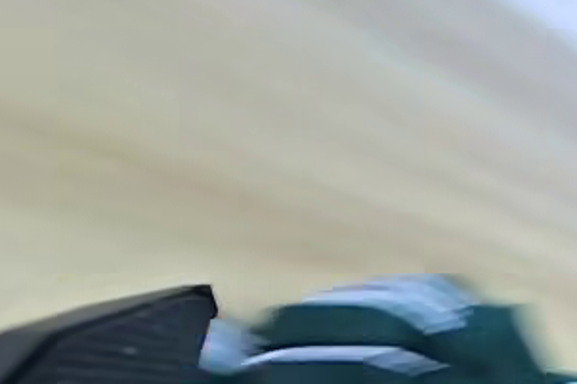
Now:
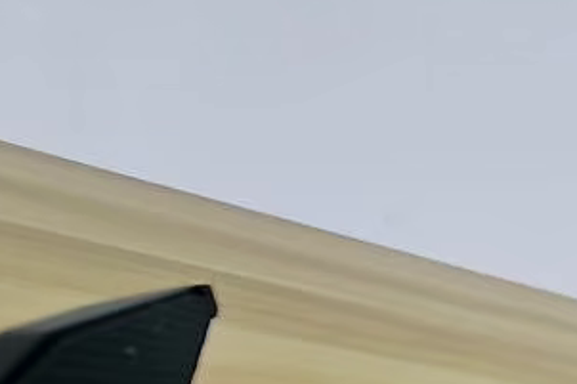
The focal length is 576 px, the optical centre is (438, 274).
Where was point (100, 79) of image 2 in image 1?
out of view
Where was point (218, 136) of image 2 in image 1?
out of view
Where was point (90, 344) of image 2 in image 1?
on the gripper
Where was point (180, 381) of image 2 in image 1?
on the gripper
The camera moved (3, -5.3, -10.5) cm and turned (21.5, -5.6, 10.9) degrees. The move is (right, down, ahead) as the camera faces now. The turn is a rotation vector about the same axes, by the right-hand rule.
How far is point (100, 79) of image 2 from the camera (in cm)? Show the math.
Same point in image 1: out of view, so can't triangulate
Estimated depth ≈ 57.6 cm
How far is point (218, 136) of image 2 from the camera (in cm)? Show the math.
Same point in image 1: out of view, so can't triangulate
Estimated depth ≈ 61.1 cm
